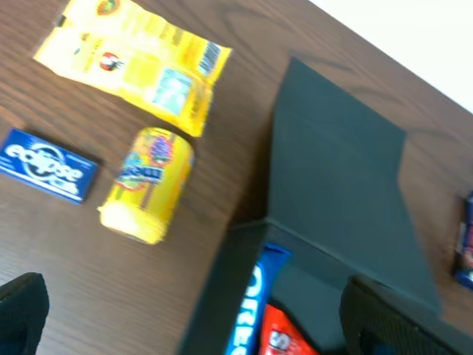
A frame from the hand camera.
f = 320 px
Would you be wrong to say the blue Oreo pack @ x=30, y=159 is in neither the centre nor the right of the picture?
no

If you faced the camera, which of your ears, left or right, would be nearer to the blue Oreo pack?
right

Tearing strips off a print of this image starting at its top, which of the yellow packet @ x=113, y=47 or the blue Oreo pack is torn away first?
the yellow packet

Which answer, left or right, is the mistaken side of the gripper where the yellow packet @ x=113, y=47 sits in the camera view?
right

